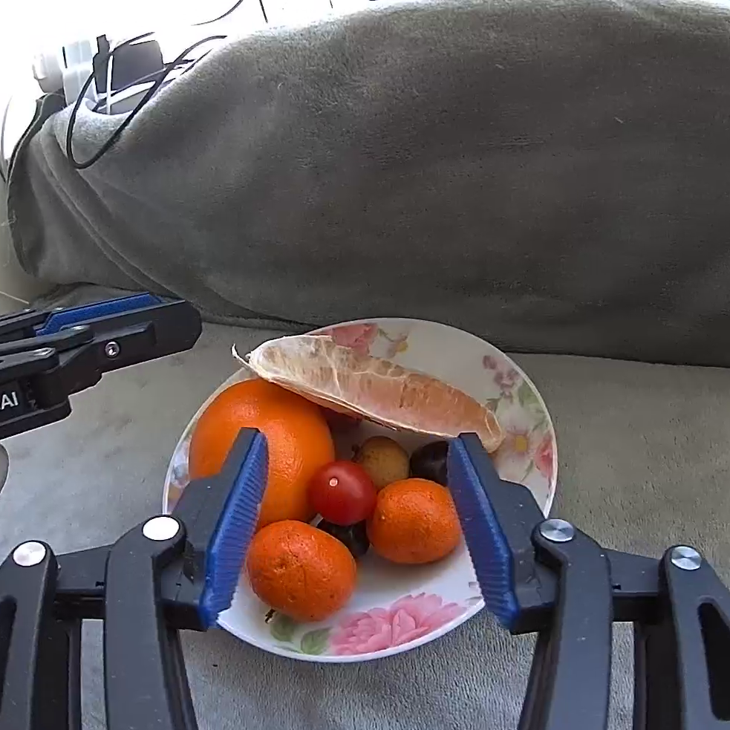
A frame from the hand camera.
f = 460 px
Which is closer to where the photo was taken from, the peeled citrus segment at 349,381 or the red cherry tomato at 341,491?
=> The red cherry tomato.
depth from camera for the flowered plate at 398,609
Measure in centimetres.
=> 14 cm.
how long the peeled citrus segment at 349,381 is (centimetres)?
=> 11 cm.
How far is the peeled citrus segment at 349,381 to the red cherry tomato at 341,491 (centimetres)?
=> 5 cm.
